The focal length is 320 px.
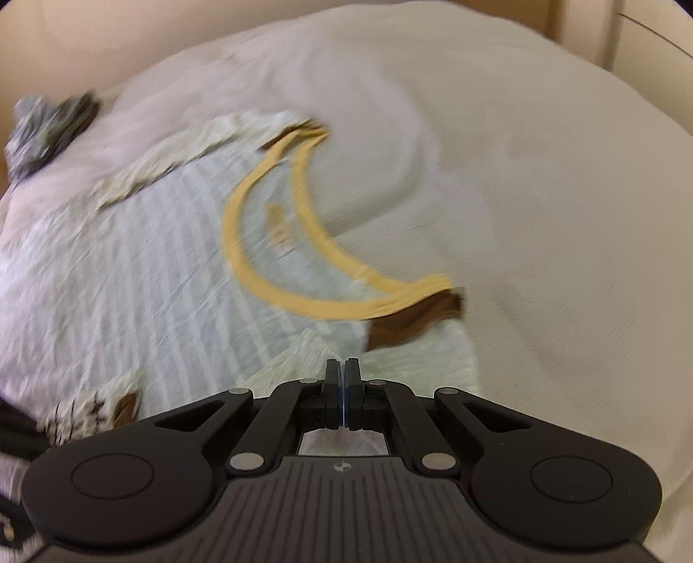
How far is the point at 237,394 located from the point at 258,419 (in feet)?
0.051

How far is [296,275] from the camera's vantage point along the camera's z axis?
203mm

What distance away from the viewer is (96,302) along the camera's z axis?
0.711 feet

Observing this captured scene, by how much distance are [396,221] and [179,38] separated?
94.2 cm

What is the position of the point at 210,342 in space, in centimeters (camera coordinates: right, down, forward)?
(-8.1, 3.2, 18.6)

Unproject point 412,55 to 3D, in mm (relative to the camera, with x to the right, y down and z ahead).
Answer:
(100, -332, 364)

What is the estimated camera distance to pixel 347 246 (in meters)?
0.211

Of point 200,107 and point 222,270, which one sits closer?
point 222,270

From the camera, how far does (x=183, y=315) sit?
200 millimetres

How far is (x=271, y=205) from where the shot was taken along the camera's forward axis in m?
0.241

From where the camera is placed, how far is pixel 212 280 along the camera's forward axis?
21.1cm

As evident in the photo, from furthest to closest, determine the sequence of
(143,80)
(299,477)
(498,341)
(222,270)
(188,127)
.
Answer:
(143,80)
(188,127)
(222,270)
(498,341)
(299,477)

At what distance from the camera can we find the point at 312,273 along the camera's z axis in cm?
20.1

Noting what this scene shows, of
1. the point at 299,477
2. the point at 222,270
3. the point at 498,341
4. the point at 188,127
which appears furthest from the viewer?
the point at 188,127

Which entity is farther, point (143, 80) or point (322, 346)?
point (143, 80)

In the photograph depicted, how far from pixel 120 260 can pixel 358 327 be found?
0.219m

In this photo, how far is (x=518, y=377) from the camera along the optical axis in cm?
14.3

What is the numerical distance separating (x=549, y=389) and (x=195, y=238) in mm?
259

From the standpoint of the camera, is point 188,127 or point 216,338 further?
point 188,127

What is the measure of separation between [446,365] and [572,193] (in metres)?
0.188

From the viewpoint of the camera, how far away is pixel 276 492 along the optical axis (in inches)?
1.86

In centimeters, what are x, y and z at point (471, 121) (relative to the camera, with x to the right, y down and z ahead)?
(12.6, -16.3, 26.7)

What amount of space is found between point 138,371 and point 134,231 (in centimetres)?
14.1
